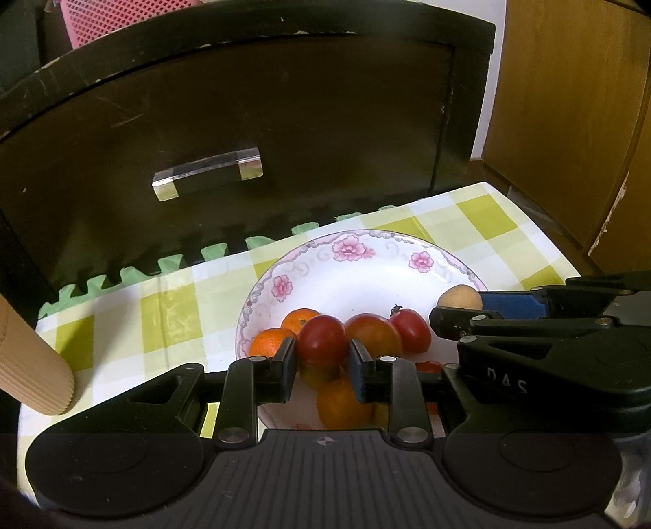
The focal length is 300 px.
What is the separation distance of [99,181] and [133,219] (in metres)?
0.051

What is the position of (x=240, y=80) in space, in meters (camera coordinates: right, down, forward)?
(-0.063, -0.145, 0.187)

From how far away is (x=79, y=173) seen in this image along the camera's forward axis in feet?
0.606

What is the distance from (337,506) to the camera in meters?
0.041

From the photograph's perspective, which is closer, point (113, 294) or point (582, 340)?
point (582, 340)

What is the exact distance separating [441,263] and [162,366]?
0.237 metres

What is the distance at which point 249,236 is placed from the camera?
297 mm

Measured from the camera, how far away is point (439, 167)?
0.301m

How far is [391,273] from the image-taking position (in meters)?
0.248

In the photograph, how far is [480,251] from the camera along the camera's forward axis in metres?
0.276

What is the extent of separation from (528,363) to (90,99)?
0.967ft

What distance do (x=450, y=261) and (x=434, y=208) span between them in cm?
10.5

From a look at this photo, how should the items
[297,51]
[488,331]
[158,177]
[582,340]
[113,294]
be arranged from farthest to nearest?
1. [113,294]
2. [158,177]
3. [297,51]
4. [488,331]
5. [582,340]

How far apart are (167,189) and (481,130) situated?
2.878ft

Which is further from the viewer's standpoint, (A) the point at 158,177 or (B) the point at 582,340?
(A) the point at 158,177

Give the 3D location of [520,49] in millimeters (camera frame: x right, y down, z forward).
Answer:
(508, -583, 497)

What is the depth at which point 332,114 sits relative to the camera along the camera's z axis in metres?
0.231

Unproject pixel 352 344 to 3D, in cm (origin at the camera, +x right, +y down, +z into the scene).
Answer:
(1.3, 3.3, 14.3)

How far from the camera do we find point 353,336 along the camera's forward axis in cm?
17.9

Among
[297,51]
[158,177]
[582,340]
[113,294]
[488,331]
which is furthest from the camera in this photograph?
[113,294]

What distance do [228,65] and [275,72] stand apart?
0.036 metres

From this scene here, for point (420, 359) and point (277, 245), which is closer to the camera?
point (420, 359)

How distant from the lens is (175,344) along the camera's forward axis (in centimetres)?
22.0
